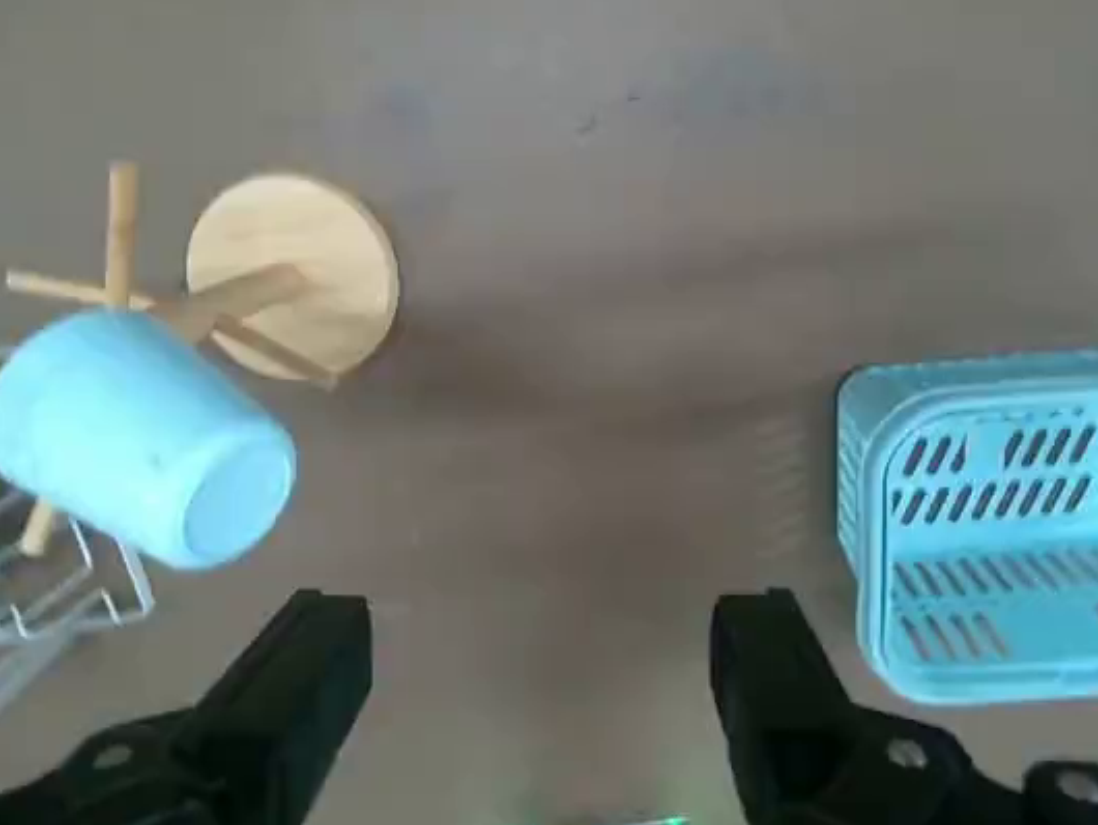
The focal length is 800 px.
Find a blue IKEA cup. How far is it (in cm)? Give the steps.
Location: (108, 419)
Endpoints: (9, 361), (282, 509)
Size in pixels = sqrt((282 - 9)^2 + (509 - 361)^2) = 311 px
Real size: about 10.3 cm
Distance = focal length * real size / size in pixels = 800 * 10.3 / 311 = 26.5 cm
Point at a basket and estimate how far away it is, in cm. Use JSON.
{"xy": [1049, 506], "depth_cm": 61.3}
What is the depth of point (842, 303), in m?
0.579
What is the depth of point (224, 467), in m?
0.265
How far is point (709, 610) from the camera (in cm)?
64.5
